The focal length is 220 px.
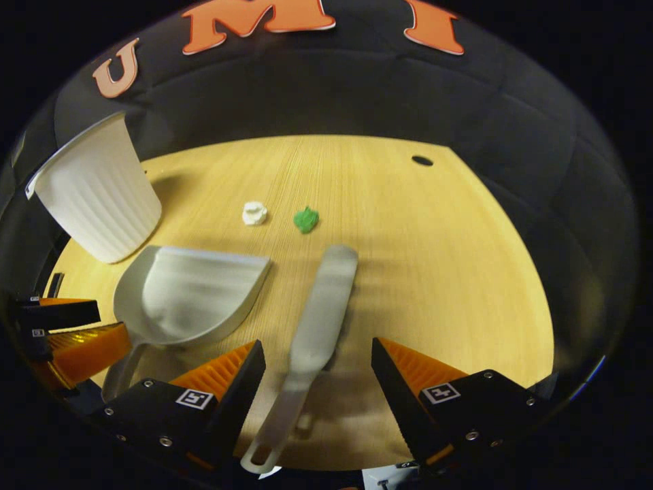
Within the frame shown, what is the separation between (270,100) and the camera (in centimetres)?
42.0

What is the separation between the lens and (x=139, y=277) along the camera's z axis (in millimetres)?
205

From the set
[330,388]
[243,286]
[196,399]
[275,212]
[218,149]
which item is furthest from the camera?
[218,149]

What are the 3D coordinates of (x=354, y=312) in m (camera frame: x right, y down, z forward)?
(0.028, 0.073, 0.206)

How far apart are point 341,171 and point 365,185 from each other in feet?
0.19

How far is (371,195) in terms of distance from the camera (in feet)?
1.10

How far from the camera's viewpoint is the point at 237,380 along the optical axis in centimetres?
8.6

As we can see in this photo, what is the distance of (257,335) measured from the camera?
188mm

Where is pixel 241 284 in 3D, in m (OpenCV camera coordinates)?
(-0.090, 0.046, 0.220)

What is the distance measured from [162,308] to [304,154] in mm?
407

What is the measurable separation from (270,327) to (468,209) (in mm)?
355

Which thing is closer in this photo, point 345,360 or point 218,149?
point 345,360

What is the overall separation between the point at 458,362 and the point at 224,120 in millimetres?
709

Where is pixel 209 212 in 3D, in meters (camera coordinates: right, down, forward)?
(-0.179, -0.062, 0.313)

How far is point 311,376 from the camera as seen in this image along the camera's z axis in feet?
0.46

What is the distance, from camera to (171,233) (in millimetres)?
283

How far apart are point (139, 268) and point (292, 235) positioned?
210 millimetres

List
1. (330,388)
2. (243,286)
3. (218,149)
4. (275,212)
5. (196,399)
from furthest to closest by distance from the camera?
(218,149) > (275,212) > (243,286) > (330,388) > (196,399)

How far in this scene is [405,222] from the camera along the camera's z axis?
29.6cm

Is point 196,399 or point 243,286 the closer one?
point 196,399

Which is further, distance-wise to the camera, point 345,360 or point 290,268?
point 290,268

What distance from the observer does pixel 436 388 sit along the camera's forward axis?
68 millimetres

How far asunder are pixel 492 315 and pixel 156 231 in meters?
0.49
